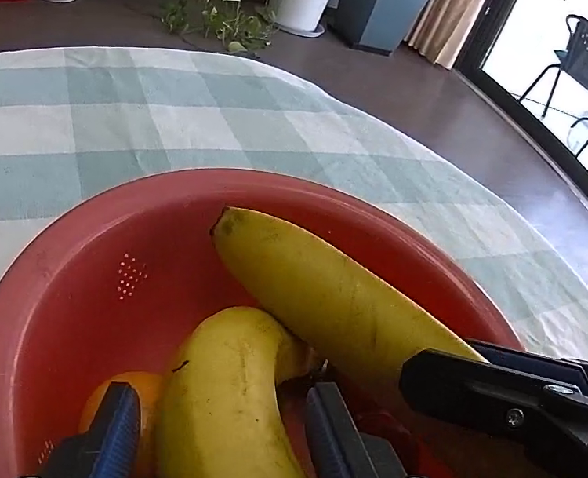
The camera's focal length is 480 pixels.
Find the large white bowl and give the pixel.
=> No large white bowl in view, so I can't say.
